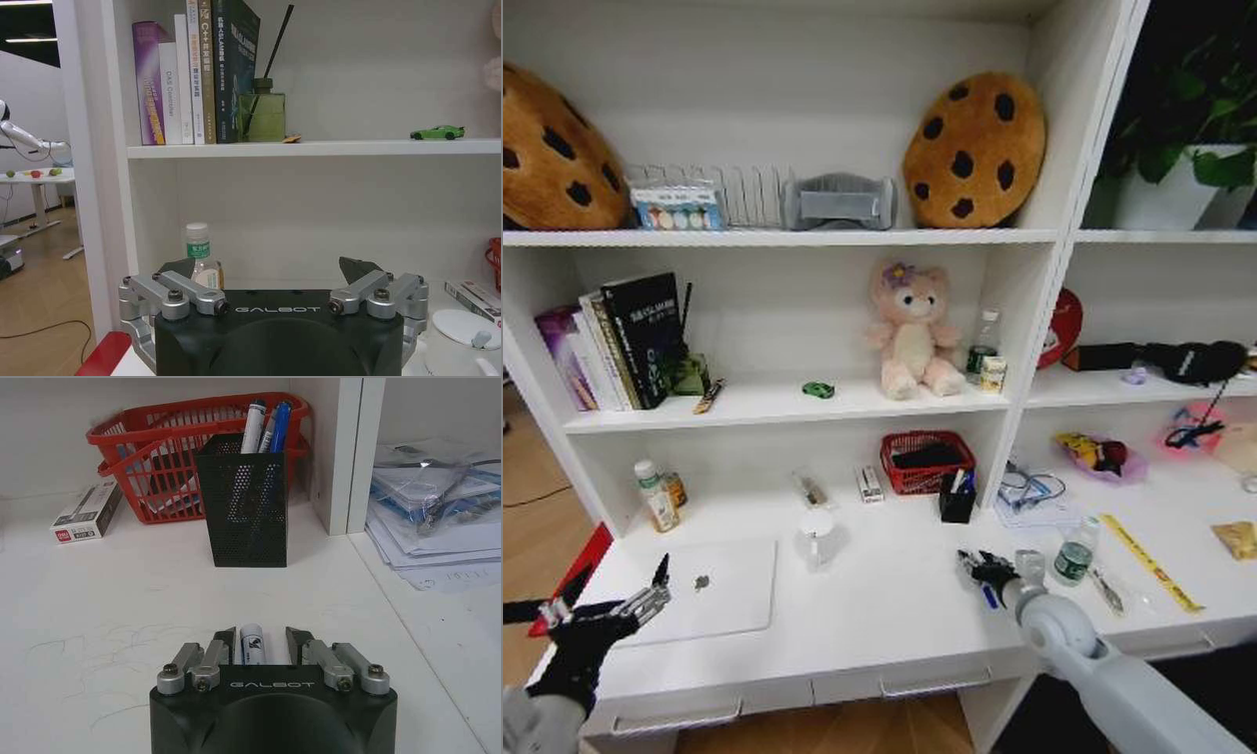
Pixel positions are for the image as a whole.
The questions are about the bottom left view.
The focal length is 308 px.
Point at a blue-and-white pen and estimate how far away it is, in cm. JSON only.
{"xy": [251, 642], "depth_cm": 20.9}
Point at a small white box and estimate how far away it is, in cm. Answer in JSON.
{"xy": [88, 512], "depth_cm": 39.1}
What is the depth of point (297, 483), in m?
0.449
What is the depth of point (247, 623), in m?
0.242
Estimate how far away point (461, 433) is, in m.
0.510
